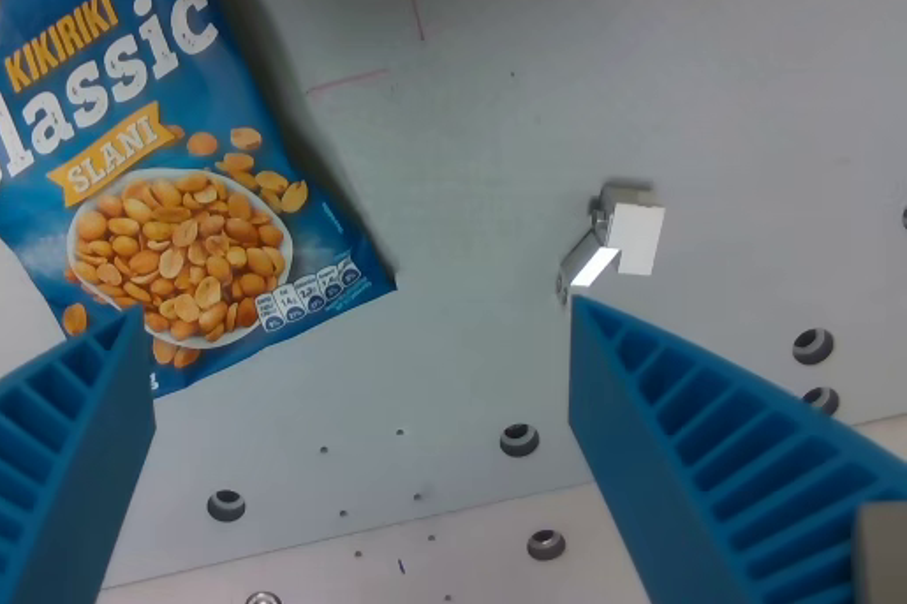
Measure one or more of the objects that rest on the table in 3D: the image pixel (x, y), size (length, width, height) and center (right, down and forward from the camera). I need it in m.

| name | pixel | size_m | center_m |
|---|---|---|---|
| small white metal bracket | [624, 235] | [0.054, 0.029, 0.020] | [0.063, -0.022, 0.442] |

